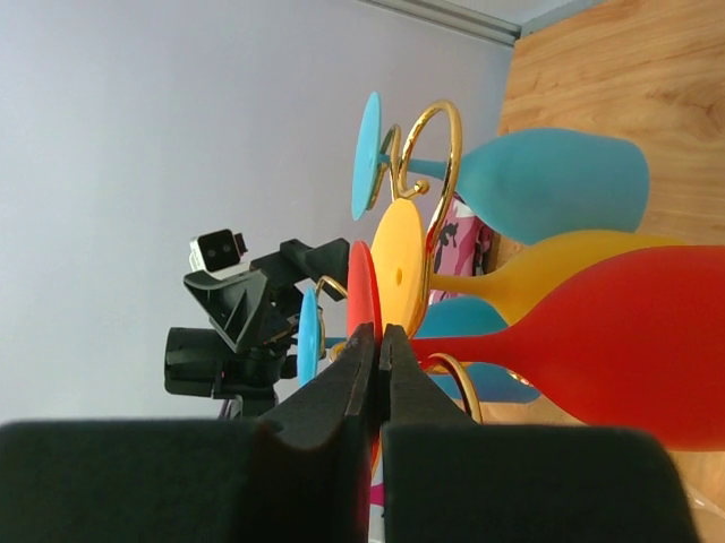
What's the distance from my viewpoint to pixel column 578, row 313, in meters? About 0.159m.
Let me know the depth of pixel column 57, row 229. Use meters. Pixel column 57, row 229 sits about 0.769m away.
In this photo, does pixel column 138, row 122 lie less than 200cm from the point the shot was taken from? yes
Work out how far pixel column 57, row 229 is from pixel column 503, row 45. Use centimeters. Estimated: 79.2cm.
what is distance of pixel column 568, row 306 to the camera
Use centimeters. I'd estimate 16.3cm.
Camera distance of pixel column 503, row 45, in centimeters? Around 84.5cm.
